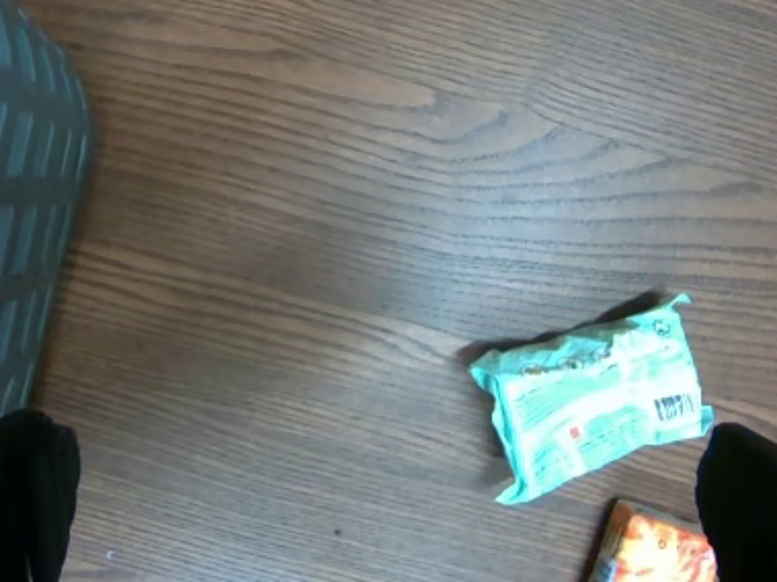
required lateral move for the barcode	right
gripper approach offset of the barcode	19.4 centimetres
the teal packet axial distance ahead of gripper	19.1 centimetres
the teal packet L/R of the jaws	right
